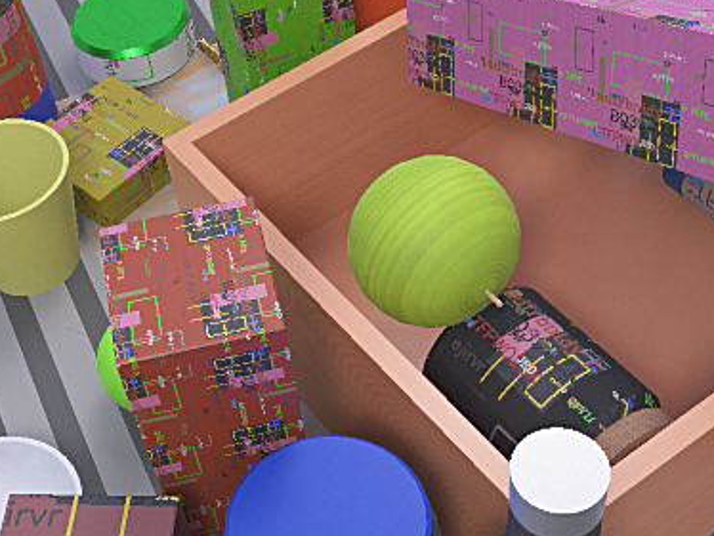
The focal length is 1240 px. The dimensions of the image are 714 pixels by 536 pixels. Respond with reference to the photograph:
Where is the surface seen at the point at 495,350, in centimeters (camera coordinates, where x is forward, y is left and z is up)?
(59.5, -6.6, -3.9)

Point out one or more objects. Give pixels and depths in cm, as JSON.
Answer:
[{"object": "box", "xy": [115, 149], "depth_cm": 78.2}]

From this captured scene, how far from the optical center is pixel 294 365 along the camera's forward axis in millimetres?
659

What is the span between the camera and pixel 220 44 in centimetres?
76.9

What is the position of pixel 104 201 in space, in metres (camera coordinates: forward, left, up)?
(0.758, 0.156, 0.041)

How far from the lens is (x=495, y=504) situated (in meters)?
0.52

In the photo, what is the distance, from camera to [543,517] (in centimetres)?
37.7

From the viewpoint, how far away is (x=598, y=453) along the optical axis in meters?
0.39

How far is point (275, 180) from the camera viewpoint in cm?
71.0

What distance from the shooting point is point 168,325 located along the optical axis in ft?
1.56

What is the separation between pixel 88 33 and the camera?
33.51 inches
